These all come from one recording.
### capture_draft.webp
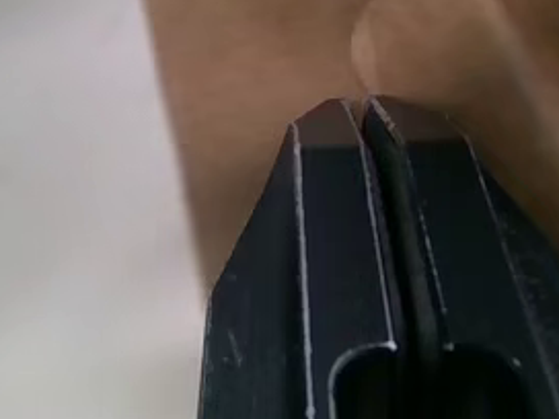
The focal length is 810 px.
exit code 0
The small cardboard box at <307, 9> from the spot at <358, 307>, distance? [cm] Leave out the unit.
6
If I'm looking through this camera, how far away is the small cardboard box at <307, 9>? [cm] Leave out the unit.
11
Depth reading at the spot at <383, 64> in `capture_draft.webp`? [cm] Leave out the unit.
11
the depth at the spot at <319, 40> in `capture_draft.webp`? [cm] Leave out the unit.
11
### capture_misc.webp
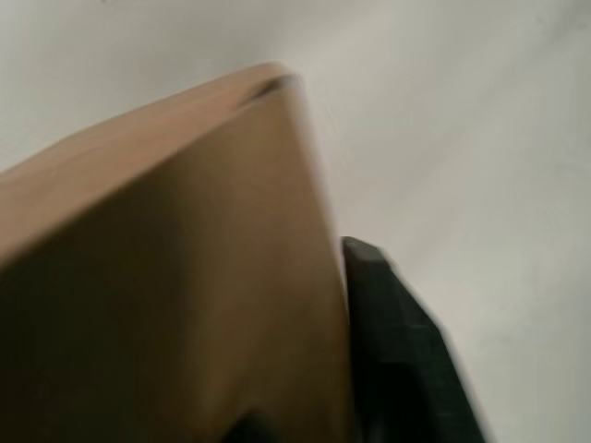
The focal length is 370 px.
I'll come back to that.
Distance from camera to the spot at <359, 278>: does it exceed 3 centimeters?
Yes.
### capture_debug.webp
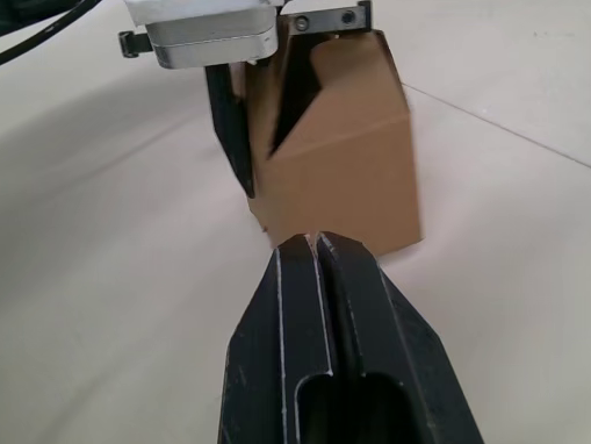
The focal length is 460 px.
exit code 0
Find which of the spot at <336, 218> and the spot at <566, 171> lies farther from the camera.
spot at <566, 171>
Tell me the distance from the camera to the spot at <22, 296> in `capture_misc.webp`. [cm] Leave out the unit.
6
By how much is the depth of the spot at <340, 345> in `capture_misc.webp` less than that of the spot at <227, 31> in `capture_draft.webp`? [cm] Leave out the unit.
5
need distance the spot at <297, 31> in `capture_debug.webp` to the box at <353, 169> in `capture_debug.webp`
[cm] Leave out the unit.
5
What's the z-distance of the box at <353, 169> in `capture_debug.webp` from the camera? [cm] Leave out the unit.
18
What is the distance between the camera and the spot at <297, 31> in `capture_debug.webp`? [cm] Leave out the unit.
16
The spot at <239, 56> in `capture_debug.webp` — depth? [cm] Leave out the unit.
15
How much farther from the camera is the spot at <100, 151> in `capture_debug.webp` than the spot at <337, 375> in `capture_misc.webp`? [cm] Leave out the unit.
26
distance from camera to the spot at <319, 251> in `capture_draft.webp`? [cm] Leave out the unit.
7
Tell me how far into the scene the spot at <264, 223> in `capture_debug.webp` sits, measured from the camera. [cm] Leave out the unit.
22
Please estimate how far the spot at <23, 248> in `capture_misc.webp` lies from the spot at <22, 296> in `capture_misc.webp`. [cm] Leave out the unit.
3
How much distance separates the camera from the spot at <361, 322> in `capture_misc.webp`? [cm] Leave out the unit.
7
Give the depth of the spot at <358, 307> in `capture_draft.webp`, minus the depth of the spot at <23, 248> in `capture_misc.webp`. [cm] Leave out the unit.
-2
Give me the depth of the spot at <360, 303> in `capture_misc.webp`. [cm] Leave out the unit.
7
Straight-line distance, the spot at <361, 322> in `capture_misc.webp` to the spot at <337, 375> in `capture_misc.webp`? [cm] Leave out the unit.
1
